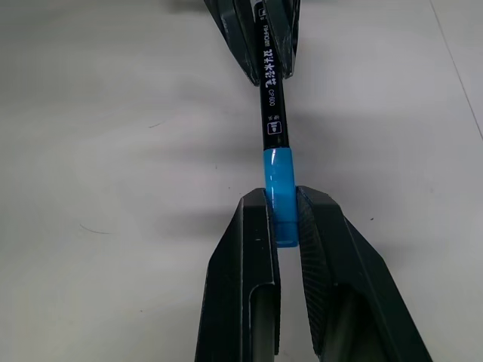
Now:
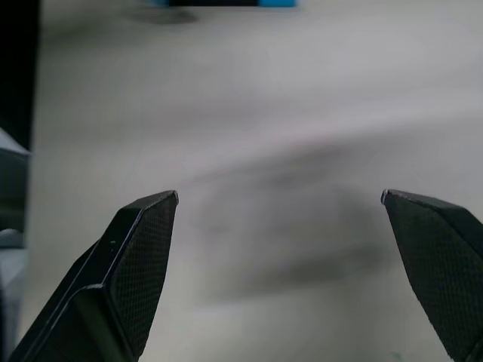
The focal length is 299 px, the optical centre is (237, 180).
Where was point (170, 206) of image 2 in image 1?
on the gripper
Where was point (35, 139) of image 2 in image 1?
out of view
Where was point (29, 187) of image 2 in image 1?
out of view
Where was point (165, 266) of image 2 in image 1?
on the gripper
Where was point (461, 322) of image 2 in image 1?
on the gripper
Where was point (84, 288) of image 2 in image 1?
on the gripper
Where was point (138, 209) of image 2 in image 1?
on the gripper
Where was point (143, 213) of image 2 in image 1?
on the gripper
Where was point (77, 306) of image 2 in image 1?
on the gripper
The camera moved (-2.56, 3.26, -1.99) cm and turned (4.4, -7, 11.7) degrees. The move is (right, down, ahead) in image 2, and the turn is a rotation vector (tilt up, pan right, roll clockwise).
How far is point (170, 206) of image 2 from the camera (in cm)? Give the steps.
Same point in image 1: it moves with the camera, so can't triangulate
Depth by eye ≈ 9.7 cm
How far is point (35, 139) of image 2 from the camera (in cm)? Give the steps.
Same point in image 1: out of view, so can't triangulate
Depth by eye ≈ 21.2 cm
